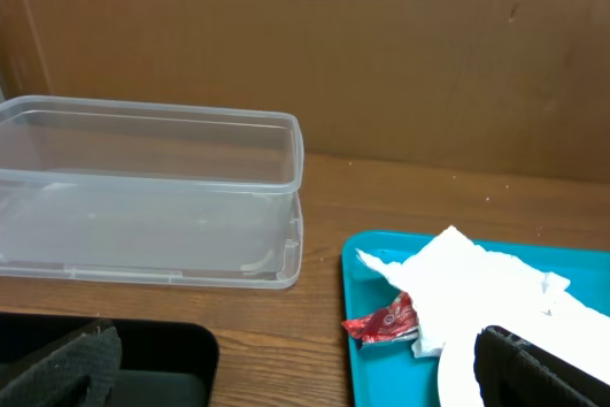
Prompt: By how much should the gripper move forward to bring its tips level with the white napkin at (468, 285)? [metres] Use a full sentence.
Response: The gripper's remaining advance to be level with the white napkin at (468, 285) is 0.198 metres.

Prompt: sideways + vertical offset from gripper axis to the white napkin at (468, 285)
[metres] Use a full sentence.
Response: It's 0.150 metres to the right and 0.137 metres down in the gripper's frame.

